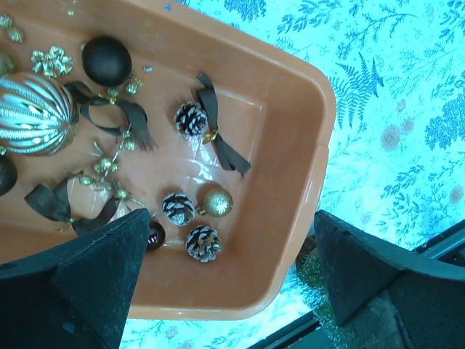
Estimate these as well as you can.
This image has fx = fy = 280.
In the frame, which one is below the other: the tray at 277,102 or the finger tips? the finger tips
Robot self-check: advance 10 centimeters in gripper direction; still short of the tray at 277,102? yes
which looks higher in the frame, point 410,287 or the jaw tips the jaw tips
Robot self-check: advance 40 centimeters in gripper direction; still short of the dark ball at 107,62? no
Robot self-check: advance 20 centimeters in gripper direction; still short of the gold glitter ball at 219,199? no
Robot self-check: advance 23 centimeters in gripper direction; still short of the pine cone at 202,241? no
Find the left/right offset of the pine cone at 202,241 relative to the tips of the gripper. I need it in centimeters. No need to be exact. left 4
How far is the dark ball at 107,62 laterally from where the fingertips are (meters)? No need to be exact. left 0.12
